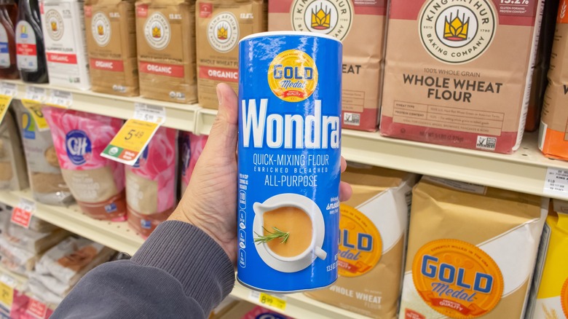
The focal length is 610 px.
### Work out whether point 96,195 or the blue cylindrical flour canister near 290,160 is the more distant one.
That would be point 96,195.

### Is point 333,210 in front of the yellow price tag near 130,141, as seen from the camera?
Yes.

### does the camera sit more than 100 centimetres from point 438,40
No.

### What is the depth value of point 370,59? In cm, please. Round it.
58 centimetres or so.

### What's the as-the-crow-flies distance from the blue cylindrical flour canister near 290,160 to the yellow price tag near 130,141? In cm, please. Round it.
Looks like 31 centimetres.

